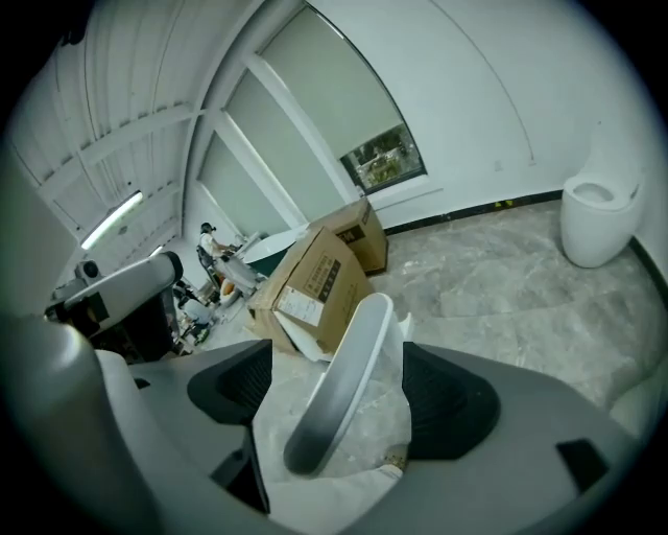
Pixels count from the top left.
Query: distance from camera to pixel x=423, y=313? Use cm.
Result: 85.2
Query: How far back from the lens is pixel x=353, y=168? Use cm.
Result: 155.8
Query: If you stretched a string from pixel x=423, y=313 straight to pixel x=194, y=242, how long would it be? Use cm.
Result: 648.9
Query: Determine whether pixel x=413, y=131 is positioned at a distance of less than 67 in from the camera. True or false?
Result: True.
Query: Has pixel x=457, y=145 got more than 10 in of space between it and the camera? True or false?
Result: True.
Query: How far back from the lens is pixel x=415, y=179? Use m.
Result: 1.326
